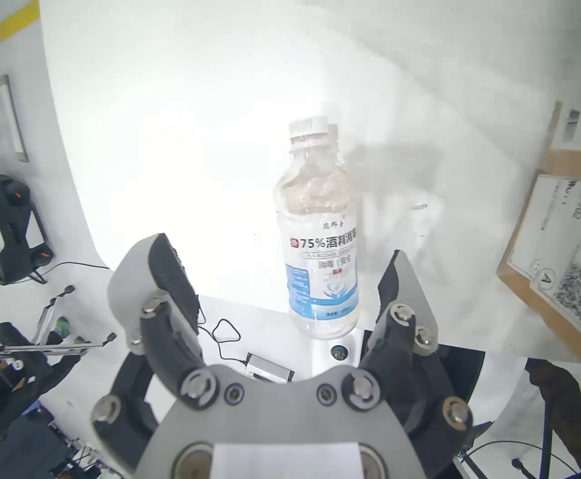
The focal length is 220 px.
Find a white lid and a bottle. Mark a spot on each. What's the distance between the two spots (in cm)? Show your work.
White lid: at (315, 125), depth ≈ 14.8 cm
Bottle: at (315, 195), depth ≈ 15.1 cm
Offset across the image ≈ 4.8 cm
Depth offset = 15.1 - 14.8 = 0.3 cm
Distance = √(offset across the image² + depth offset²) = √(4.8² + 0.3²) = 4.8 cm
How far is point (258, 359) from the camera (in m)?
1.256
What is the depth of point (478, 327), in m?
0.210
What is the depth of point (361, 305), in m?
0.240
